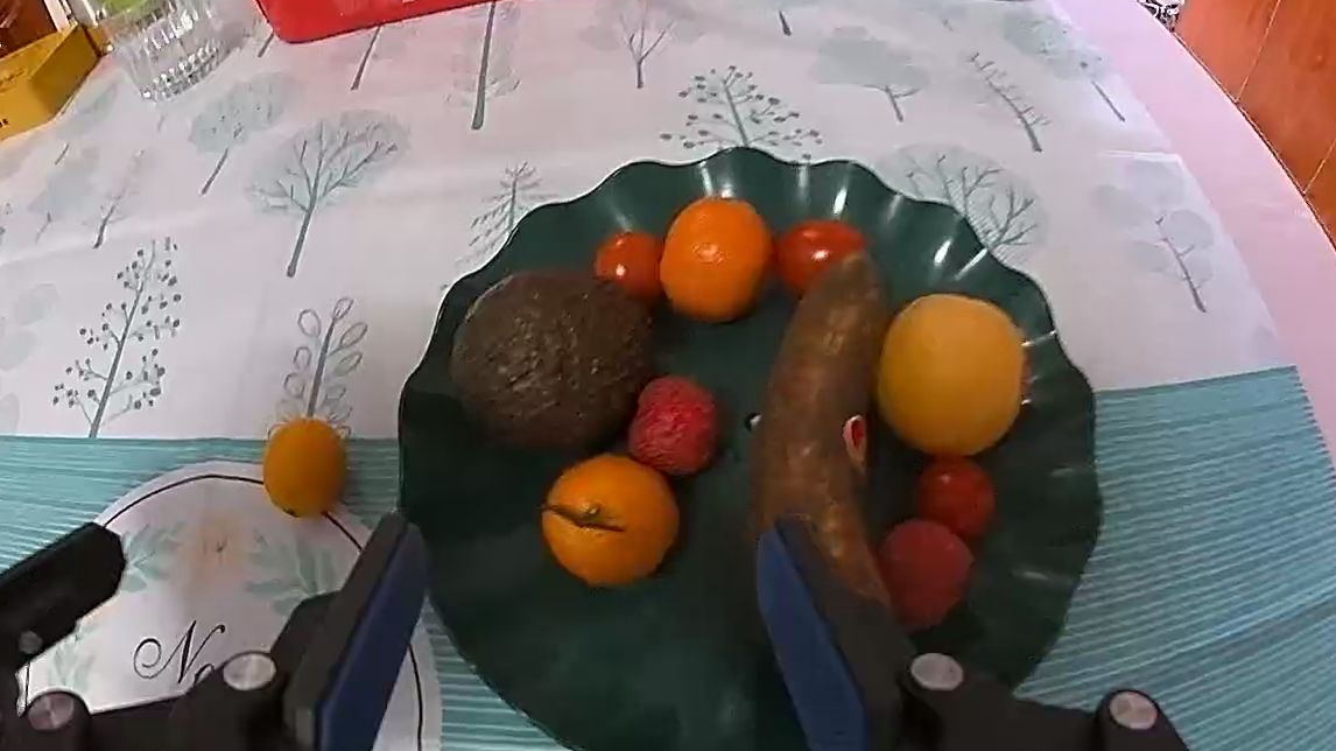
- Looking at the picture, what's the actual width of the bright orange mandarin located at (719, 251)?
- Around 0.037 meters across.
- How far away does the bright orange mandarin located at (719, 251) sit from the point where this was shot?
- It's 0.242 meters away.
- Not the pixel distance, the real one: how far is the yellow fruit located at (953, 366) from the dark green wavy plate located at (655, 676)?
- approx 0.129 meters
